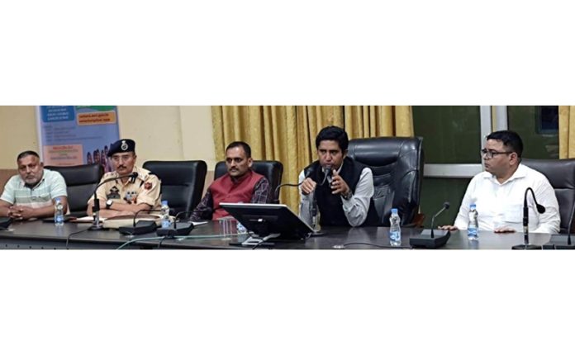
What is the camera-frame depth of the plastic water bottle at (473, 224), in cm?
330.0
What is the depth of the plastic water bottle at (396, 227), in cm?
319.8
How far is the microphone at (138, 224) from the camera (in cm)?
366.0
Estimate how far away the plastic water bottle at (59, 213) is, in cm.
420.7
